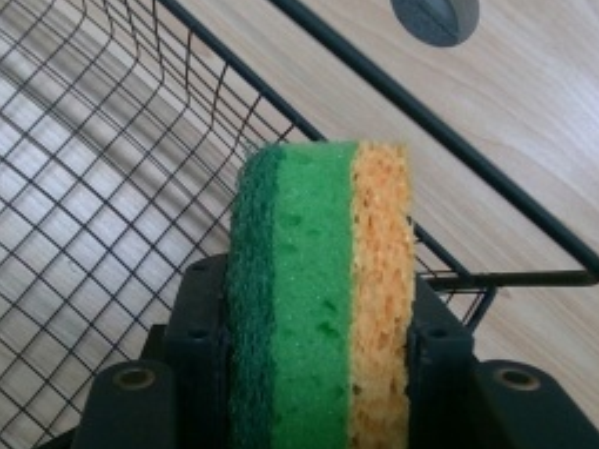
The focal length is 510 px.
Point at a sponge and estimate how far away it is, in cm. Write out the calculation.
Pixel: (320, 252)
Edges: (236, 341), (403, 345)
Size in pixels = sqrt((403 - 236)^2 + (345 - 341)^2) = 167 px
Real size: about 2.4 cm
Distance from the camera = focal length * real size / size in pixels = 510 * 2.4 / 167 = 7.3 cm
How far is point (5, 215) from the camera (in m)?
0.191
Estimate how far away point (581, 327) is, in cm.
24.5
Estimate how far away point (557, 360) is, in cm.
23.9
